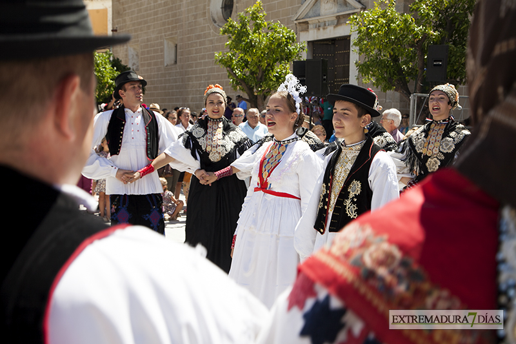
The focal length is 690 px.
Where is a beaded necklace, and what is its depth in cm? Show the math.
Location: (214, 138)
Endpoints: (214, 161), (215, 119)
Size in the image = sqrt((215 - 214)^2 + (161 - 119)^2) = 42 px
Real size ≈ 25.8 cm
Depth = focal length * real size / size in the image = 690 * 25.8 / 42 = 423.9 cm
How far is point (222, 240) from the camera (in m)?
4.236
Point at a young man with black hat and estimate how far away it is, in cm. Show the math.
Location: (347, 173)
Endpoints: (306, 257), (371, 92)
Size in the image = sqrt((371 - 306)^2 + (257 - 92)^2) = 177 px
Real size ≈ 80.6 cm
Depth = focal length * real size / size in the image = 690 * 80.6 / 177 = 314.2 cm
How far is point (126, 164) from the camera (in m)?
4.048
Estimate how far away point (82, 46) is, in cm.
163.1
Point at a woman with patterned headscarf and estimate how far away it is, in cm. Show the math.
Location: (203, 160)
Endpoints: (207, 88), (215, 263)
Size in the image = sqrt((215 - 207)^2 + (263 - 88)^2) = 175 px
Real size ≈ 107.3 cm
Depth = focal length * real size / size in the image = 690 * 107.3 / 175 = 423.1 cm
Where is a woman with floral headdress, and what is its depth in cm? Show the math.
Location: (273, 198)
Endpoints: (259, 297), (290, 74)
Size in the image = sqrt((290 - 259)^2 + (297 - 74)^2) = 225 px
Real size ≈ 112.8 cm
Depth = focal length * real size / size in the image = 690 * 112.8 / 225 = 345.9 cm
